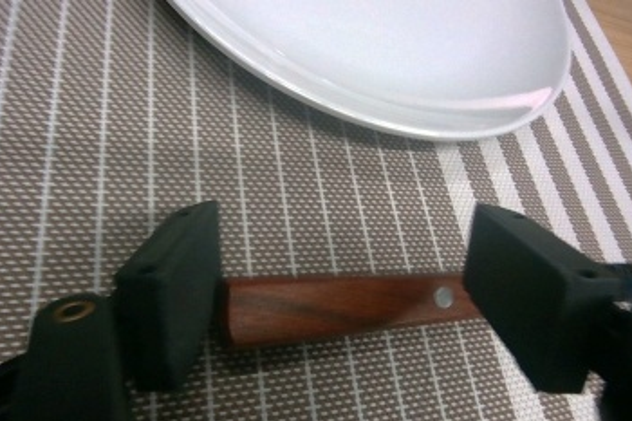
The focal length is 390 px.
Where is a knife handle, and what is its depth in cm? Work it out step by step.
Position in the image: (280, 311)
Edges: (348, 277), (351, 333)
Span in the image = √((351 − 348)² + (333 − 277)²) = 56 px
Physical span ≈ 1.4 cm
Depth = focal length × physical span ÷ span in the image = 390 × 1.4 ÷ 56 = 9.8 cm
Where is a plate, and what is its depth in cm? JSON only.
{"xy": [432, 69], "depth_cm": 16.6}
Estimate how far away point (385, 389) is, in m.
0.11
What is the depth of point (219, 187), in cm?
11.5
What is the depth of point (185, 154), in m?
0.12
